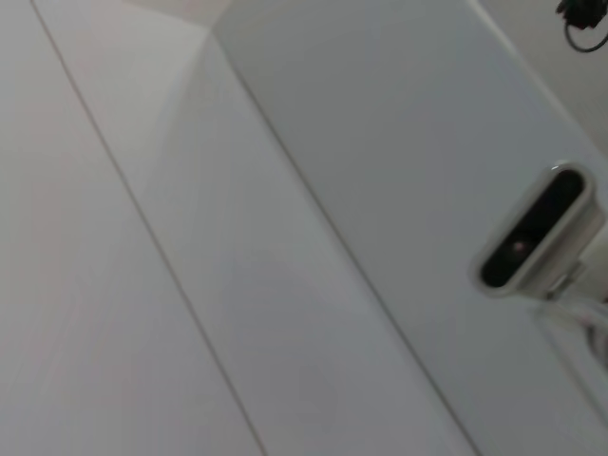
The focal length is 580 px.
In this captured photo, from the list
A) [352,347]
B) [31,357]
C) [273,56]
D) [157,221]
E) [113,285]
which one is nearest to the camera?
[31,357]

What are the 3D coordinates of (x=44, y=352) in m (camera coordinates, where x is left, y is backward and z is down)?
(0.214, -0.495, 0.104)

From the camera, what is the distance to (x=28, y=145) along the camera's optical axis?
0.619 m

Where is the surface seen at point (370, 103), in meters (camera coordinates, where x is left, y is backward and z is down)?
(-0.109, -0.877, -0.193)

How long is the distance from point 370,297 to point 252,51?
18.52 inches

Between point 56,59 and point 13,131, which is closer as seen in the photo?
point 13,131

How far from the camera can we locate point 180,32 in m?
1.003

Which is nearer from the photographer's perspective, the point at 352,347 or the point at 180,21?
the point at 352,347

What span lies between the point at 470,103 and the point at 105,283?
526 millimetres

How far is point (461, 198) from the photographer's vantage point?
2.653 feet

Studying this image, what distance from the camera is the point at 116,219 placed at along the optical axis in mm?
643

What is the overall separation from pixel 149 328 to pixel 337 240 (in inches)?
16.70

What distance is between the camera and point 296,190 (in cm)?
95.1

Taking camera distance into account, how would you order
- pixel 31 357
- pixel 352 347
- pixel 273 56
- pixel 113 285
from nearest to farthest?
pixel 31 357, pixel 113 285, pixel 352 347, pixel 273 56

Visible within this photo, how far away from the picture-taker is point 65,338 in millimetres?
516

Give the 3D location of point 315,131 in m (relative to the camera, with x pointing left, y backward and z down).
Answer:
(-0.030, -0.942, -0.161)

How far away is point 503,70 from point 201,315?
0.498m

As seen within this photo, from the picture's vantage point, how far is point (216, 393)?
23.42 inches

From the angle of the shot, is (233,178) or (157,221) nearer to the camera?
(157,221)

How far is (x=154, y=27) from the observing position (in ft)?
3.133

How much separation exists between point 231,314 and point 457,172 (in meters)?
0.373

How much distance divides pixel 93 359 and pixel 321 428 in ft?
0.917

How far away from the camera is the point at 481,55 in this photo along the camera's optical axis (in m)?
0.778
